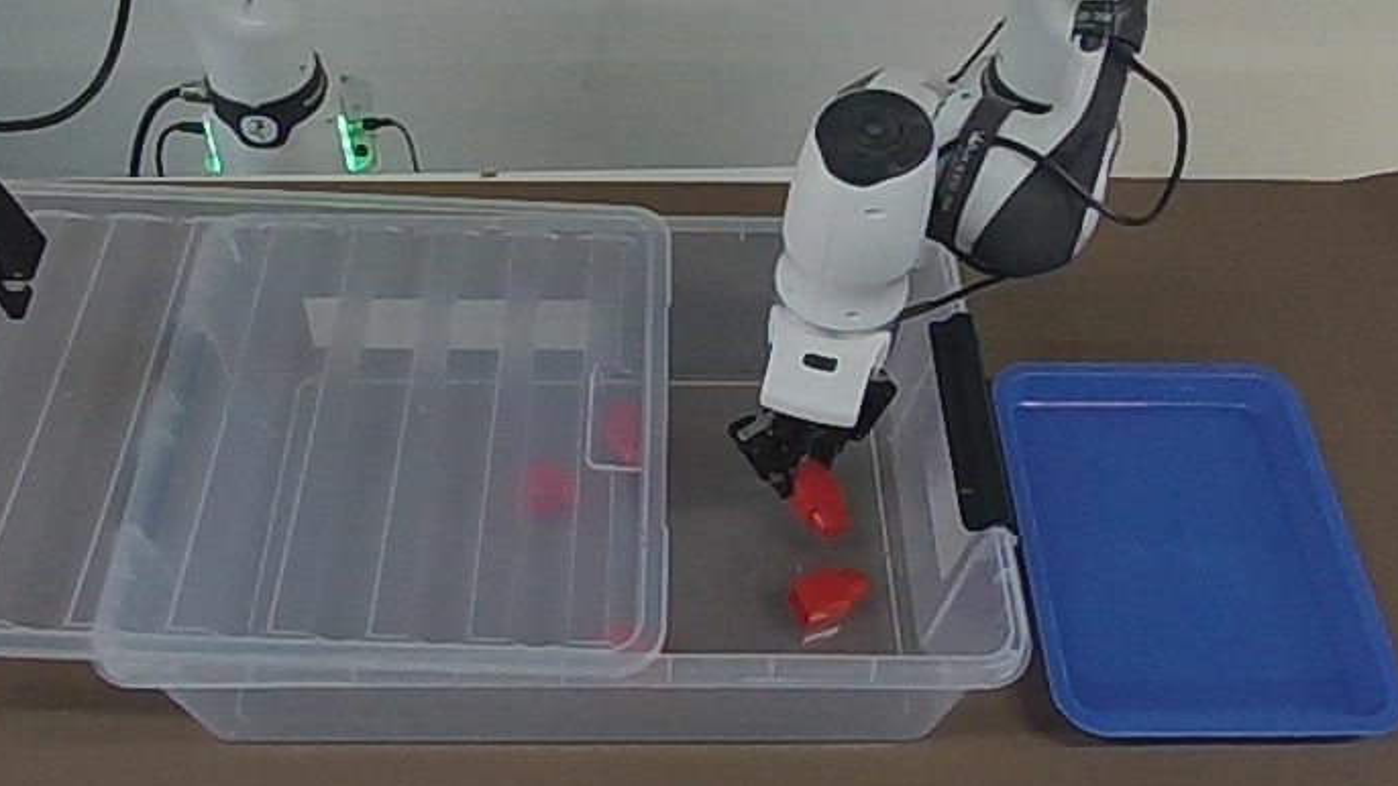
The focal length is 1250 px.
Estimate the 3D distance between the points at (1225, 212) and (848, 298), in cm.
64.8
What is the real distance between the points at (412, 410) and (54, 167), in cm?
145.2
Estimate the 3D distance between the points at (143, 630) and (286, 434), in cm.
15.8
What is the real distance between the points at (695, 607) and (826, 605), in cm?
10.3
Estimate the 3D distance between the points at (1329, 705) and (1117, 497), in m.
0.217
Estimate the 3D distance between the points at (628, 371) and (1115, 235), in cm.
58.5
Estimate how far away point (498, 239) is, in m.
0.963
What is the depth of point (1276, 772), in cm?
90.2
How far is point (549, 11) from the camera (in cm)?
182.4
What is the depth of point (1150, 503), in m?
1.030
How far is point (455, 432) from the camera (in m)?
0.849
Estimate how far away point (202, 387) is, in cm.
87.9
